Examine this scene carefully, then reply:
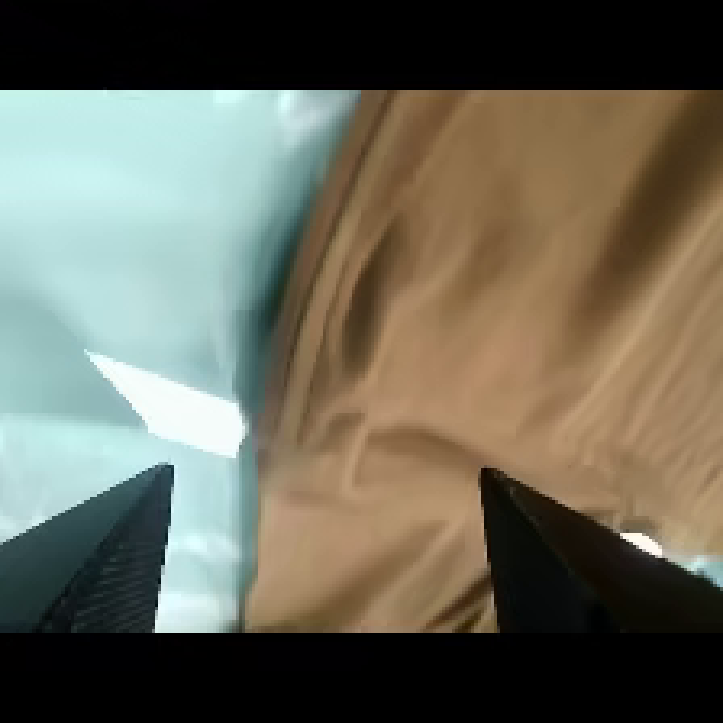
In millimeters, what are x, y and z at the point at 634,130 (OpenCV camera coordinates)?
(75, -62, 197)

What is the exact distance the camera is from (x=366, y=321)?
0.632ft

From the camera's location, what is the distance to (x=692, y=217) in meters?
0.237

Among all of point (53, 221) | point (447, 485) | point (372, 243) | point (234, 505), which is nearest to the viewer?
point (53, 221)

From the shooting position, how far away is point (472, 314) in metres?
0.212

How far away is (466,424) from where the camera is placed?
248 mm

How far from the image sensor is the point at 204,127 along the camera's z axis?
13.9cm

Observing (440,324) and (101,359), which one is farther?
(440,324)

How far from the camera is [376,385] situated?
211 mm

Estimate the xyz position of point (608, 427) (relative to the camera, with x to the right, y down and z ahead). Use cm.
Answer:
(10.6, 2.1, 30.3)

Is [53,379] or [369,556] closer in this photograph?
[53,379]

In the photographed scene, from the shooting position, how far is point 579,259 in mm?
221

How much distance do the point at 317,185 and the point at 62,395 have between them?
2.72 inches

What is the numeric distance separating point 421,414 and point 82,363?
4.19 inches

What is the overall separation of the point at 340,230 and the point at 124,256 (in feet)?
0.156

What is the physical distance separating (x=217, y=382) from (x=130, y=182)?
0.057 metres

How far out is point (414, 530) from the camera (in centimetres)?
27.8

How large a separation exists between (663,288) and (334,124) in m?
0.153

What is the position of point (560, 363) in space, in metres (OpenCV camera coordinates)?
(0.072, -0.004, 0.252)

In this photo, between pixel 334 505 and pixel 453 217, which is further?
pixel 334 505

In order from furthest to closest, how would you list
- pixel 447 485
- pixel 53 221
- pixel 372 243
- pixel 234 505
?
pixel 447 485 > pixel 234 505 > pixel 372 243 > pixel 53 221

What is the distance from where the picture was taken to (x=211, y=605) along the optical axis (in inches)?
9.68

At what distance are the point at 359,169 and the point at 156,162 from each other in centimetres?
4.3
